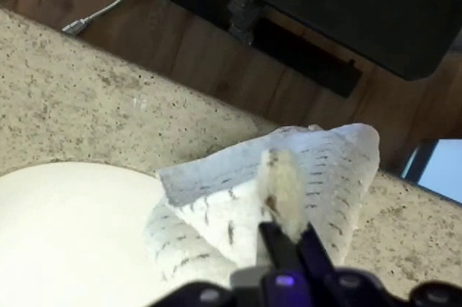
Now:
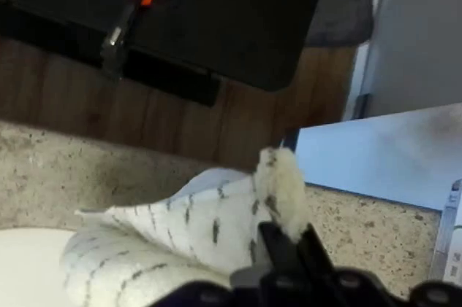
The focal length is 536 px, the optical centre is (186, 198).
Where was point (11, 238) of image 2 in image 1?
[101, 173]
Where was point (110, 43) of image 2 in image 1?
out of view
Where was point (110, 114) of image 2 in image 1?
[239, 87]
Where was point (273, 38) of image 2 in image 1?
[423, 19]
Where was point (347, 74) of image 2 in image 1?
out of view
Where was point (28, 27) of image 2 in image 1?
out of view
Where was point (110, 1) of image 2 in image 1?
out of view
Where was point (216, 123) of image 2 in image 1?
[346, 116]
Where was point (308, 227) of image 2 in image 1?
on the gripper
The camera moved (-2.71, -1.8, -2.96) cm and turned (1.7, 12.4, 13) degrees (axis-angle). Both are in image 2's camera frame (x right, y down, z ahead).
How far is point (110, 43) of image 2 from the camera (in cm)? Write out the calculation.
Same point in image 1: out of view, so can't triangulate
Estimated depth ≈ 56.4 cm
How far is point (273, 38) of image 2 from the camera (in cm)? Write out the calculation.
Same point in image 1: (423, 19)
Lens distortion: small
Without the rotation = (423, 19) rotated by (-1.7, -12.4, -13) degrees = (254, 14)
Shift in y = 14 − 38 = -24 px
Pixels from centre = 14 − 198 = -184 px
Depth = (focal length × move down − pixels from centre × move ahead) ÷ shift = (536 × (-1.8) − (-184) × (-2.96)) ÷ (-24) = (-964.8 − 544.64) ÷ (-24) = -1509.44 ÷ (-24) = 62.9 cm
